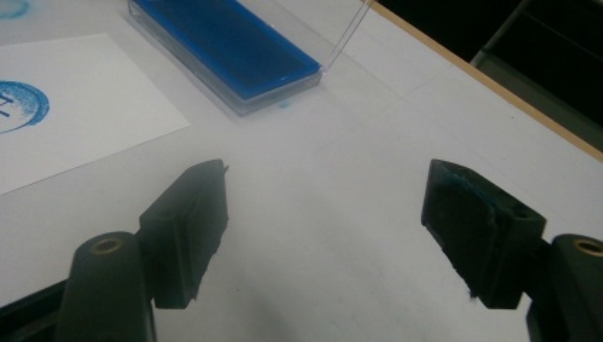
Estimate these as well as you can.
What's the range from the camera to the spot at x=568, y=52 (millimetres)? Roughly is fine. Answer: 1268
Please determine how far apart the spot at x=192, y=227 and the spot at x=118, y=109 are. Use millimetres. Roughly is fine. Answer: 140
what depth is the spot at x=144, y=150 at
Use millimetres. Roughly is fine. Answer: 166
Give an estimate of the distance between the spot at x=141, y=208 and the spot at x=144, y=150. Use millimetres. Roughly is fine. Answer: 37
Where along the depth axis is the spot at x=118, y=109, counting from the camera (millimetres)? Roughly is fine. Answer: 179
